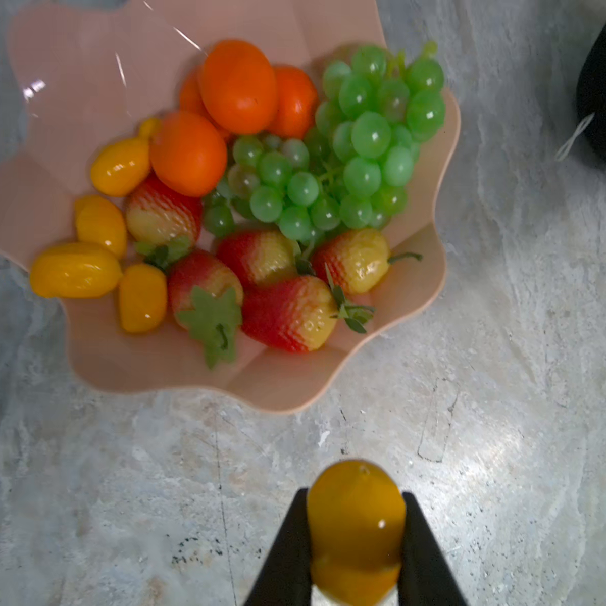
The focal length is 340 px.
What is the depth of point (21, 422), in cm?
21.9
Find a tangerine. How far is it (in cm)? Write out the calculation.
Position in the image: (187, 150)
Opposite edges: (171, 188), (207, 119)
Size in the image = √((207 - 171)² + (188 - 119)²) = 78 px
Actual size ≈ 4.1 cm
Distance = focal length · actual size / size in the image = 340 · 4.1 / 78 = 17.9 cm
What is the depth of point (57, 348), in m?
0.225
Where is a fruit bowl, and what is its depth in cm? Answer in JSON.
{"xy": [100, 66], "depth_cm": 19.9}
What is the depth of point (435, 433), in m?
0.243
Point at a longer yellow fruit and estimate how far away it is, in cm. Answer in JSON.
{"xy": [76, 270], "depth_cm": 16.9}
